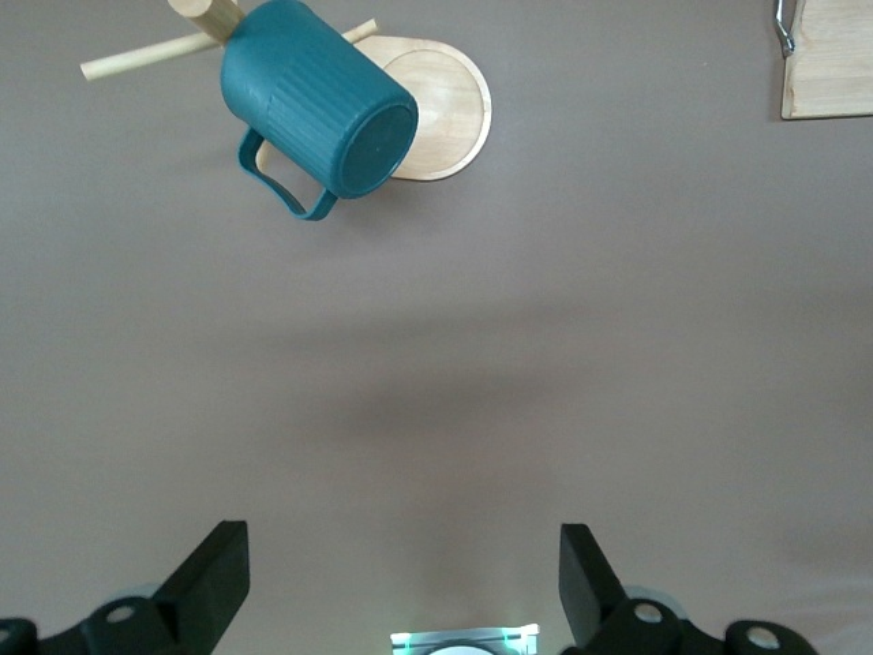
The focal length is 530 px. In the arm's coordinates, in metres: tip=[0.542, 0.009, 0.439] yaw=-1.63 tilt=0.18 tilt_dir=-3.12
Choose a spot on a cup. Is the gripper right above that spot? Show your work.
Cup: pixel (321, 103)
Going straight down, the gripper lands at: (425, 284)
Offset right in the picture ≈ -0.053 m
Offset up in the picture ≈ 0.152 m
Picture right, in the arm's axes = (cos(yaw), sin(yaw)) = (cos(-1.63), sin(-1.63)) = (-0.059, -0.998)
Picture up, in the arm's axes = (-sin(yaw), cos(yaw)) = (0.998, -0.059)
Move = offset right × picture right + offset up × picture up = -0.053 × (-0.059, -0.998) + 0.152 × (0.998, -0.059) = (0.155, 0.044) m
New position = tip + move = (0.542, 0.009) + (0.155, 0.044) = (0.697, 0.053) m
Distance to move = √(0.155² + 0.044²) = 0.161 m
Lined up (within 0.02 m)? 0.161 ≥ 0.02, so no
